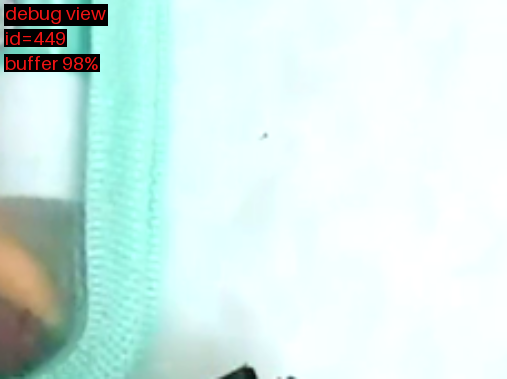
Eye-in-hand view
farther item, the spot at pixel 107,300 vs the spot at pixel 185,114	the spot at pixel 185,114
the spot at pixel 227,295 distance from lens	160 mm
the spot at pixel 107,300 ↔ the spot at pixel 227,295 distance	32 mm
